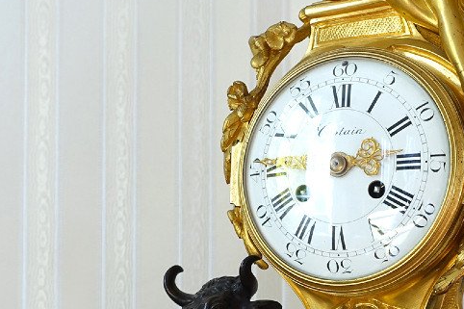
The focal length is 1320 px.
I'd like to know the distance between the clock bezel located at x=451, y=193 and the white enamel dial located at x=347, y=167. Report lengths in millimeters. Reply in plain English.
The 3D distance between the clock bezel located at x=451, y=193 and the white enamel dial located at x=347, y=167 comes to 68mm.
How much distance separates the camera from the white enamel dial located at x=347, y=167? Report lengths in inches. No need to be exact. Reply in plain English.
Measured from the camera, the white enamel dial located at x=347, y=167 is 32in away.
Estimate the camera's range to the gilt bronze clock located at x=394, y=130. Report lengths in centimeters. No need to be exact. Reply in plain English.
The depth of the gilt bronze clock located at x=394, y=130 is 80cm.
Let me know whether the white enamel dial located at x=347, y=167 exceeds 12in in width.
nope
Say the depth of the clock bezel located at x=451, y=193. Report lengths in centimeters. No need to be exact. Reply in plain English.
The camera sees the clock bezel located at x=451, y=193 at a depth of 78cm.
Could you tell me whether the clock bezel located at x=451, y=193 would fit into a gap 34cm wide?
yep
